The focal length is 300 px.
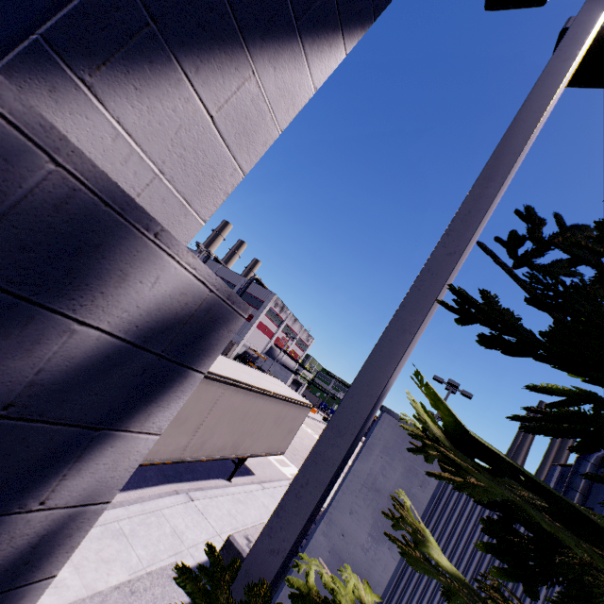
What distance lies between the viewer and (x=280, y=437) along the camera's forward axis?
14086 millimetres

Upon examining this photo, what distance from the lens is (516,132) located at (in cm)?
224

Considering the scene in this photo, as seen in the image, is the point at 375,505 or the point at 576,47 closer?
the point at 576,47

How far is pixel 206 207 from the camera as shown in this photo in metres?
0.93

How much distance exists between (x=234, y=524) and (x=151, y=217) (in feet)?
36.9

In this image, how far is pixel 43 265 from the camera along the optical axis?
509 mm

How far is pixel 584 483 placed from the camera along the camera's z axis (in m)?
15.4

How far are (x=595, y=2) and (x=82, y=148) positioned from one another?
165 inches

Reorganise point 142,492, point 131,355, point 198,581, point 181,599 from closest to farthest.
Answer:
1. point 131,355
2. point 198,581
3. point 181,599
4. point 142,492

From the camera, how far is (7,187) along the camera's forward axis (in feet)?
1.44

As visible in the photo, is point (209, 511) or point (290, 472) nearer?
point (209, 511)

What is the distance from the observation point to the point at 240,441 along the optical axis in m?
11.3

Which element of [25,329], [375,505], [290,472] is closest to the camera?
[25,329]

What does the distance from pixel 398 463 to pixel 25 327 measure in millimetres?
4178

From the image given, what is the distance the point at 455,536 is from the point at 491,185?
3801 millimetres

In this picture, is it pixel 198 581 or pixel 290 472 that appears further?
pixel 290 472

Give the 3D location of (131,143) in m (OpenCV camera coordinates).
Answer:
(-0.40, -0.37, 0.71)

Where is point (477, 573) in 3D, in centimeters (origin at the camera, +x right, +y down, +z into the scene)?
(191, 296, 329)

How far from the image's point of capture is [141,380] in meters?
0.76

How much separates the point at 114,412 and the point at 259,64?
102 cm

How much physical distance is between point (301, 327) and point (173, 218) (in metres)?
68.3

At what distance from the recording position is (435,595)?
3.32 meters

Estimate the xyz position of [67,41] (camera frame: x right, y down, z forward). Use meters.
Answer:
(-0.44, -0.49, 0.56)
